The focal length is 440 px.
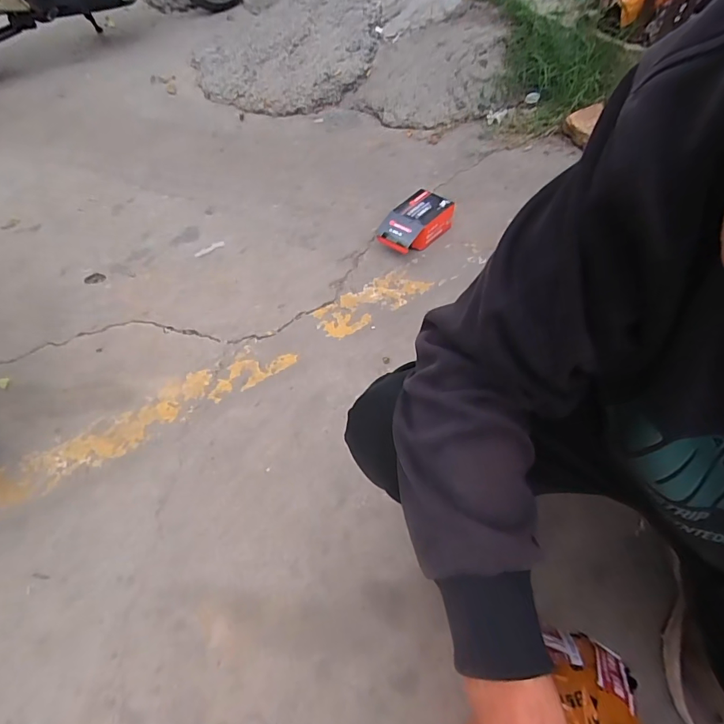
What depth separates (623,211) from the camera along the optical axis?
206 mm

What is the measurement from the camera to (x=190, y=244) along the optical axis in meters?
1.134

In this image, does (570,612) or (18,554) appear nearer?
(570,612)

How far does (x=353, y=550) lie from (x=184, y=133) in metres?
1.433

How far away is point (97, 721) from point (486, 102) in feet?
5.674

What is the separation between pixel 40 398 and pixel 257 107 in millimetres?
1183

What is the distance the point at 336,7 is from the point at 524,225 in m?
1.957

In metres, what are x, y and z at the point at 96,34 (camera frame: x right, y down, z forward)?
(-1.075, -1.327, 1.774)

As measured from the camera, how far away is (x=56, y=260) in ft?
3.656

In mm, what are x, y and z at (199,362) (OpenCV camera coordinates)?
(-345, 2, 929)

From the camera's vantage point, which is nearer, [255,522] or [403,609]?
[403,609]

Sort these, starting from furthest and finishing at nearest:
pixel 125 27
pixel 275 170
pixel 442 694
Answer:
1. pixel 125 27
2. pixel 275 170
3. pixel 442 694

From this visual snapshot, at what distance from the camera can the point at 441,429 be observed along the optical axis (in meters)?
0.303

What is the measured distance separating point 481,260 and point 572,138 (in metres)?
0.564

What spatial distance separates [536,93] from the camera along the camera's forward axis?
1.400m

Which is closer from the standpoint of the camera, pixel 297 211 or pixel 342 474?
pixel 342 474

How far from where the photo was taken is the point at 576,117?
124.7 cm

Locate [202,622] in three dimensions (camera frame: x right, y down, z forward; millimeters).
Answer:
(-236, 385, 648)

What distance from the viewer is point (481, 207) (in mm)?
1168

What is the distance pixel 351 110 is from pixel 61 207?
957 millimetres

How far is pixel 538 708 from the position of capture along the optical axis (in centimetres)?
24.8

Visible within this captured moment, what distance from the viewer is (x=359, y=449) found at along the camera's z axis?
16.95 inches

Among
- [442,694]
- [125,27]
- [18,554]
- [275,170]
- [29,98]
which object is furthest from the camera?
[125,27]
